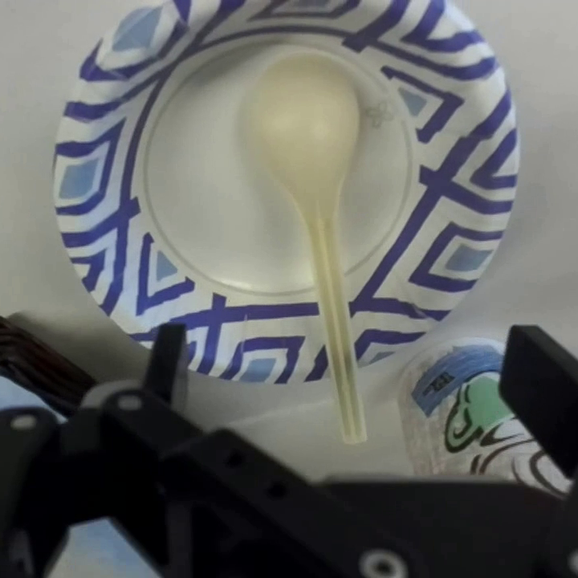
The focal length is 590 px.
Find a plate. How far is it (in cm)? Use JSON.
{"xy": [184, 239], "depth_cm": 23.4}
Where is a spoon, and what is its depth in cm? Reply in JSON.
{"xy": [305, 107], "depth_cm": 20.0}
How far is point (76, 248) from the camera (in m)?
0.199
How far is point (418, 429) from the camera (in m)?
0.255
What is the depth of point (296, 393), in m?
0.286
